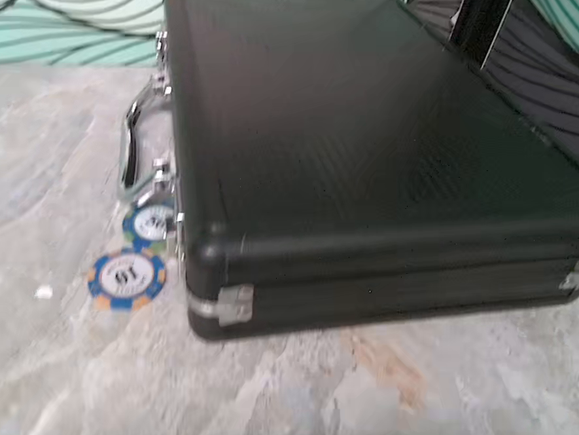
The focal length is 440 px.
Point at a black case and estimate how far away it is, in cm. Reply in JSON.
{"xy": [375, 195], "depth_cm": 19.5}
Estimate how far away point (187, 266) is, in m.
0.182
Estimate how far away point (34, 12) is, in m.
0.414
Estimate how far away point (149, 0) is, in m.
0.419
